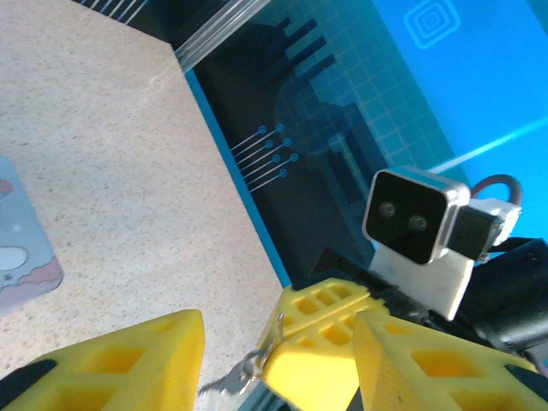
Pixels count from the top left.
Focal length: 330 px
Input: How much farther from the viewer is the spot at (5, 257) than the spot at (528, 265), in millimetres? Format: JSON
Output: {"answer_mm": 57}
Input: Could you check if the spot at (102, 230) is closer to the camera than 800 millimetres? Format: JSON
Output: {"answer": true}
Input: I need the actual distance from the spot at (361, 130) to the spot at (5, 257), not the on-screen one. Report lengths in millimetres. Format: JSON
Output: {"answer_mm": 592}
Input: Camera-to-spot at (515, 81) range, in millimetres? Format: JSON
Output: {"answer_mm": 548}
